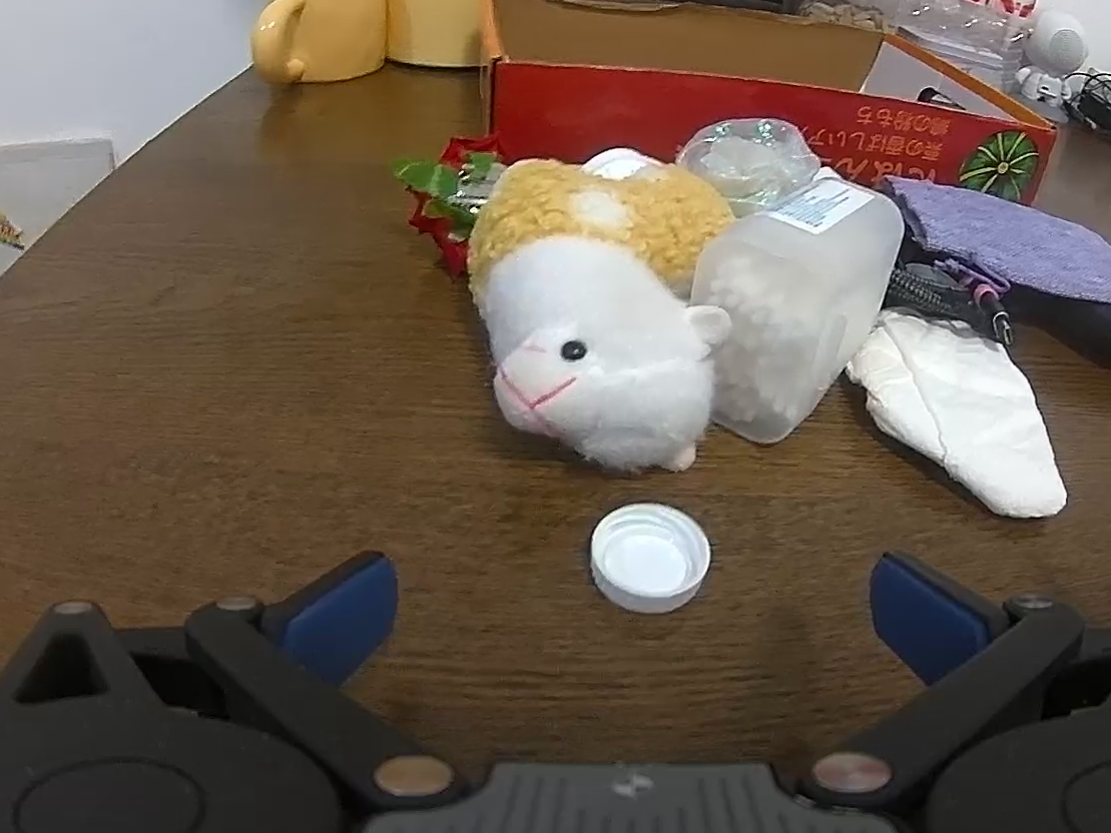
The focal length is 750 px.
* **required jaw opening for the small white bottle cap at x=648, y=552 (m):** 0.030
